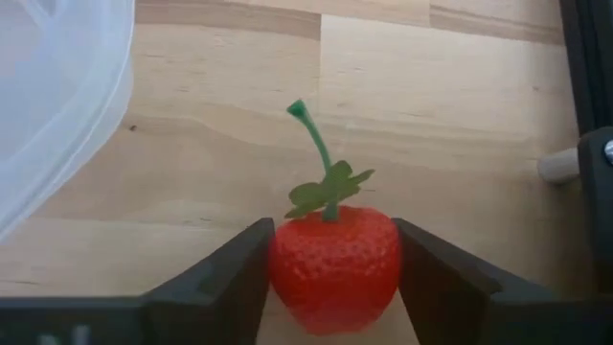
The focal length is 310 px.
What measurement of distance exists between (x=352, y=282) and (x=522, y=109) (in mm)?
103

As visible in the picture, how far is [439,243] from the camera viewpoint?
8.2 cm

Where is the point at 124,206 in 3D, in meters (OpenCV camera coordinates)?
(-0.061, 0.011, 0.104)

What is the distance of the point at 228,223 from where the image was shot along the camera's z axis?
106mm

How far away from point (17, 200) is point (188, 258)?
0.058 m

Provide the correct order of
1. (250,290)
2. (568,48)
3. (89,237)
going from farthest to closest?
(568,48), (89,237), (250,290)

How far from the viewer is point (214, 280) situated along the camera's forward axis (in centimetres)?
6.2

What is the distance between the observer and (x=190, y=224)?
4.14 inches

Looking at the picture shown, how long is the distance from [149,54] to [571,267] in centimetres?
17.5

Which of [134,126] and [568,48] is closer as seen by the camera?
[134,126]

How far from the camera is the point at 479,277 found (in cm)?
6.4

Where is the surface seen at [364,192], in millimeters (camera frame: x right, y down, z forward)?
(22, 7, 112)

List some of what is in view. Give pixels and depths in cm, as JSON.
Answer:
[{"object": "red toy strawberry", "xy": [333, 266], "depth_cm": 8.1}]

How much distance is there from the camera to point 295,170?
11.2cm

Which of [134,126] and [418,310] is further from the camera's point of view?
[134,126]

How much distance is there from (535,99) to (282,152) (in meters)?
0.106

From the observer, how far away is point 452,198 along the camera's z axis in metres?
0.115

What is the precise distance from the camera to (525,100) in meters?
0.125
